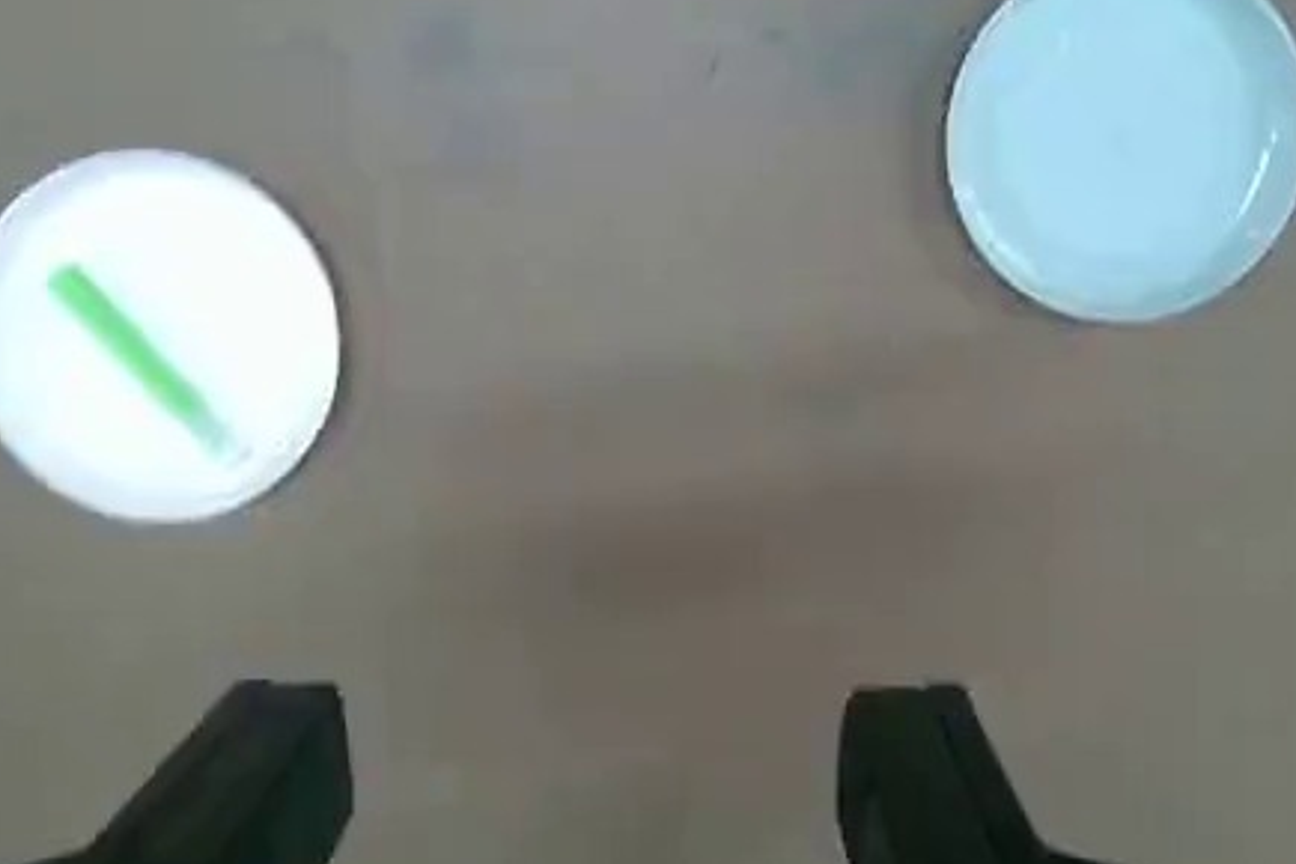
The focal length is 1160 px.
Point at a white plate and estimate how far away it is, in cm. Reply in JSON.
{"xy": [245, 284], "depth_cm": 57.3}
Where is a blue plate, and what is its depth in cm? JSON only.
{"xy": [1130, 135], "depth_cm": 58.2}
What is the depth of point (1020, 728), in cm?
62.8
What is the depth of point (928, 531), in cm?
61.2
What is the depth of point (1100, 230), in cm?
58.8
